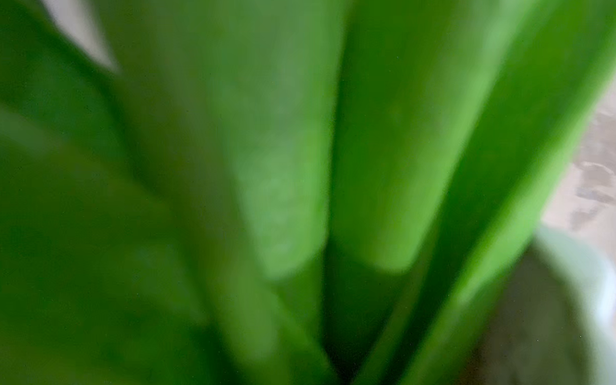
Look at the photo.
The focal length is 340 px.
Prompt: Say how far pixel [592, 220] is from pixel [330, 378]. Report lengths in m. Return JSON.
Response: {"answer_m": 0.285}

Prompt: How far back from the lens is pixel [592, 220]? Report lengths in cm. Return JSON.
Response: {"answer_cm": 25.0}

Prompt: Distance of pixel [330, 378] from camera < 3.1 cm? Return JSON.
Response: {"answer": false}

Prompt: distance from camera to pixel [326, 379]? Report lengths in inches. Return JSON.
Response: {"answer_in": 3.0}

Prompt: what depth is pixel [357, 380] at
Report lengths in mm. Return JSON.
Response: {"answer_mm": 75}

